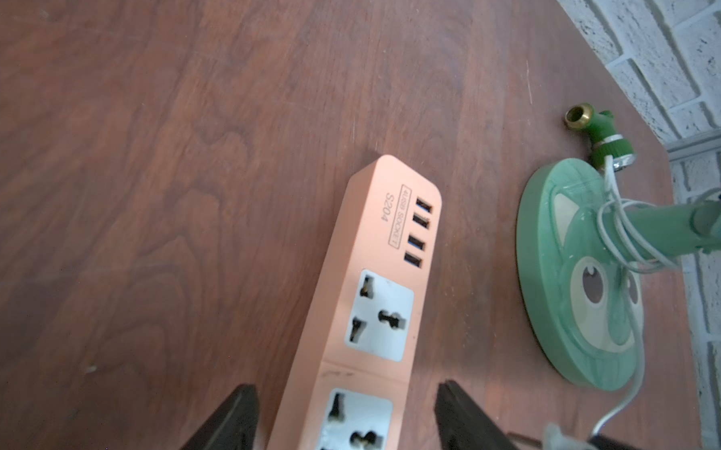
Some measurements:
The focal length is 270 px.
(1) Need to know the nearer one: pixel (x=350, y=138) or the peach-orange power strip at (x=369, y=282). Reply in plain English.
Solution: Should be the peach-orange power strip at (x=369, y=282).
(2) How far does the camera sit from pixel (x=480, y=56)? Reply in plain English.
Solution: 263 millimetres or so.
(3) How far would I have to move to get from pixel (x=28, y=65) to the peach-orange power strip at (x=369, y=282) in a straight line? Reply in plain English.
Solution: Looks like 154 millimetres.
